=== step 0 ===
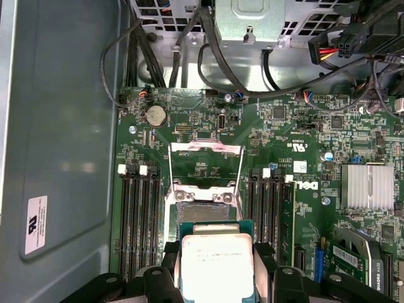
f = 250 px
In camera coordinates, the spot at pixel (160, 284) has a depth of 3.5 inches.
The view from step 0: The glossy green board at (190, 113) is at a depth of 9.9 inches.
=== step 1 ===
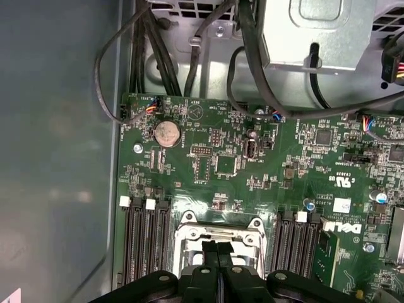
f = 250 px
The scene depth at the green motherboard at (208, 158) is 8.0 inches.
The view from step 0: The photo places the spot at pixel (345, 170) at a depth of 9.5 inches.
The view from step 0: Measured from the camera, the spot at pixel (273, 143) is 9.8 inches away.
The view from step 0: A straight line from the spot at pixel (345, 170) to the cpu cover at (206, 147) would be 5.4 inches long.
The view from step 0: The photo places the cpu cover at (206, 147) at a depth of 9.8 inches.
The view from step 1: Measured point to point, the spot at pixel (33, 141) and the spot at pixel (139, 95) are 4.0 inches apart.
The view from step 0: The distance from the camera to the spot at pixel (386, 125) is 9.7 inches.
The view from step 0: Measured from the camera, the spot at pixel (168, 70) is 10.7 inches away.
